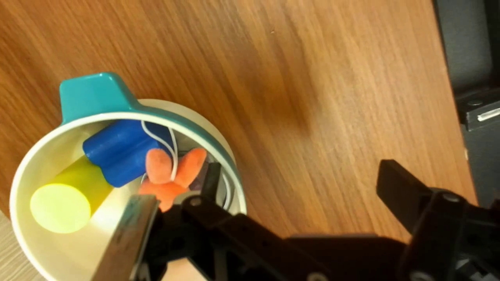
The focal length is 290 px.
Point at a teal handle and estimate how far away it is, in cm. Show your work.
Position in the image: (94, 94)
Edges: (93, 74), (100, 113)
Span in pixels = sqrt((100 - 93)^2 + (113 - 74)^2) = 40 px
Actual span ≈ 1.9 cm
Depth = focal length * actual span / span in pixels = 290 * 1.9 / 40 = 13.8 cm
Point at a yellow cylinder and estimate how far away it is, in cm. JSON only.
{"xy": [66, 200], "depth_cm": 14.5}
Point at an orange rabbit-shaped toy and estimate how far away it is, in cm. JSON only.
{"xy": [157, 185], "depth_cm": 16.3}
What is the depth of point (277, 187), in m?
0.226
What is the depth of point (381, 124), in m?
0.217
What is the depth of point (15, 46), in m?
0.183
